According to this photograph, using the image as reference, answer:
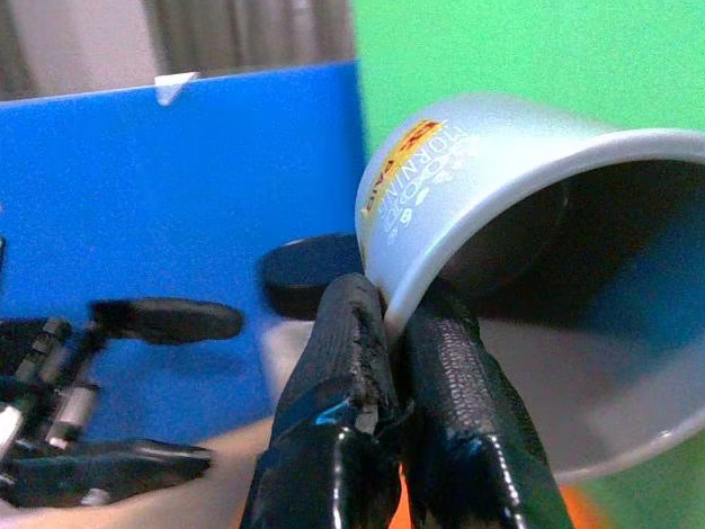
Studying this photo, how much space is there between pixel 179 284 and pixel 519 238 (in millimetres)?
277

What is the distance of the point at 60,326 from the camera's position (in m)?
0.270

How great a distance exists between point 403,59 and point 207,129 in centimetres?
15.4

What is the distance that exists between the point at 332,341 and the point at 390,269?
0.025 meters

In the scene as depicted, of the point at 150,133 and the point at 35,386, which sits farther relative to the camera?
the point at 150,133

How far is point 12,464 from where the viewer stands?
0.555 ft

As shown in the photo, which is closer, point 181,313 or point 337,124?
point 181,313

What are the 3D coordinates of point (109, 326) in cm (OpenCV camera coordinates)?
(-12.8, 3.3, 24.1)

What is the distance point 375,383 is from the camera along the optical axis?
0.198ft

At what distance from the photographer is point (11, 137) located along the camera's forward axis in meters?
0.299

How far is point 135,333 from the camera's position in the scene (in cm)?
24.5

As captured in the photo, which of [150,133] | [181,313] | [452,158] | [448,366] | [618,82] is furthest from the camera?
[150,133]

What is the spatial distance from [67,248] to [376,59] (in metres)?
0.256

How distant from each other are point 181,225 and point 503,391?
1.072ft

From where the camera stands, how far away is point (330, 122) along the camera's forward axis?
36.8 centimetres

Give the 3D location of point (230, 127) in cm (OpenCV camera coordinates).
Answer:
(-9.3, -10.4, 34.4)

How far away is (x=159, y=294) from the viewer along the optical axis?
35.2 centimetres

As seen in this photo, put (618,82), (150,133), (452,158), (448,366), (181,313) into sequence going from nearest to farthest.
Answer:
(448,366) < (452,158) < (618,82) < (181,313) < (150,133)

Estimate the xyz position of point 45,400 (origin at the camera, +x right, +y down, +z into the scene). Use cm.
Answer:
(-13.1, 5.8, 19.4)

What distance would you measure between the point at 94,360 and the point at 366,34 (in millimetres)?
262

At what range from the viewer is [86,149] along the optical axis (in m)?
0.315

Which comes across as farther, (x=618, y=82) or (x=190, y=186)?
(x=190, y=186)

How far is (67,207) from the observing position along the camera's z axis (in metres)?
0.319
